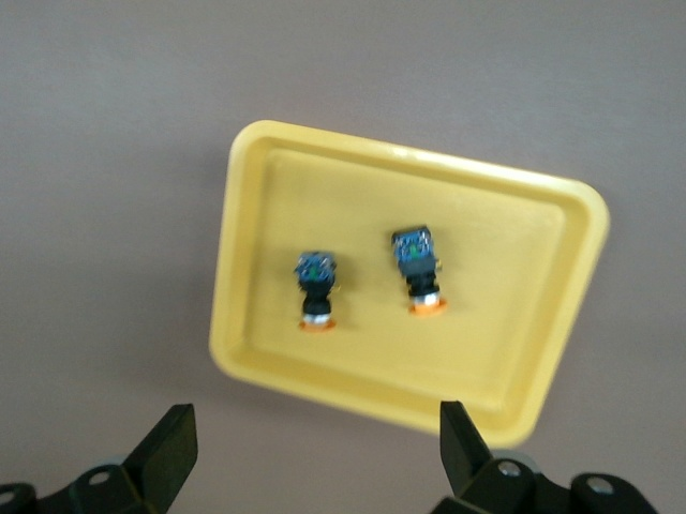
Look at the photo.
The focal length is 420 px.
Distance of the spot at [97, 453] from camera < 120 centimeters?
yes
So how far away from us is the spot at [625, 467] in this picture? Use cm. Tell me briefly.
Estimated at 41.4 centimeters.
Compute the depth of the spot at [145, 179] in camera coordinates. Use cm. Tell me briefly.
I'd estimate 43.0 centimeters.
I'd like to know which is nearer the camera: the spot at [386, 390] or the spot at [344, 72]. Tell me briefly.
The spot at [344, 72] is in front.
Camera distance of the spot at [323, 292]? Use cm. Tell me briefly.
I'd say 40.2 centimeters.
